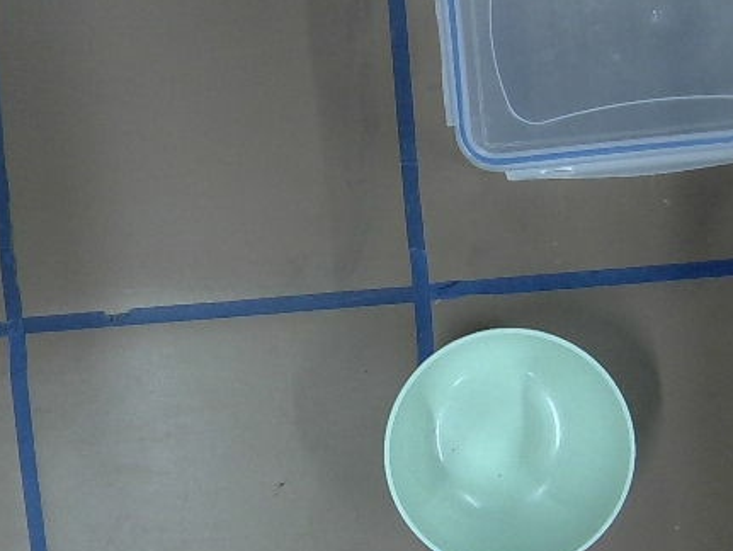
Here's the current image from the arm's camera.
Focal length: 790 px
Find the real distance, not the image one, between point <723, 16> and point <592, 306>. Answer in meters.
0.17
Judging from the image, how far is point <165, 211> from point <5, 346>? Answer in meters.
0.13
Give me the depth of point <660, 359>. Answer in meters.
0.47
What's the distance from my viewpoint to point <5, 346>? Answer in meters.
0.48
Let me know the depth of point <592, 306>. Answer in meters.
0.47
Check whether the distance from the camera to point <252, 206> is below 0.3 metres. True or false?
false
Pick the nearer of point <723, 16> and point <165, 211>.
point <723, 16>
So is point <125, 517> further from the camera than 0.6 metres, would you say? True or false?
false
